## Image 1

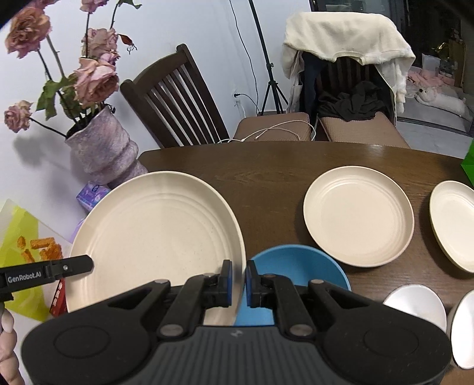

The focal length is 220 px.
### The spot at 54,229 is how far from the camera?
around 16.2 inches

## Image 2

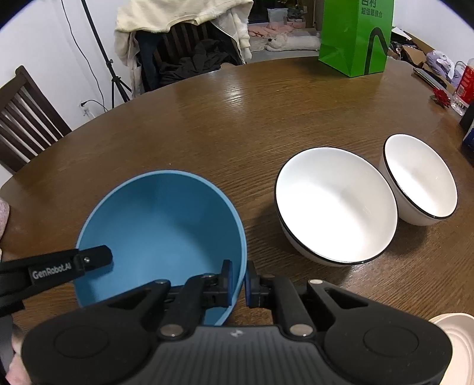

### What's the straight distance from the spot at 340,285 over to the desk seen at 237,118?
around 10.7 inches

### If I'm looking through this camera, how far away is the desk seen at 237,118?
around 12.6 inches

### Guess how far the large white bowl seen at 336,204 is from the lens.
around 8.7 inches

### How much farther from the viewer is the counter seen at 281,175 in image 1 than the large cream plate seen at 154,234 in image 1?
around 10.2 inches

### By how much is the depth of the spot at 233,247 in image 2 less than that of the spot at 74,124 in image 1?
10.6 inches

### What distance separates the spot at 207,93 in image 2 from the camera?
around 14.4 inches

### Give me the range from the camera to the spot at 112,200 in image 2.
around 6.6 inches

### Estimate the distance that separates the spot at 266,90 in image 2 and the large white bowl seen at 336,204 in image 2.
around 10.3 inches

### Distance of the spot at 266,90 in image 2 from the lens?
around 14.0 inches

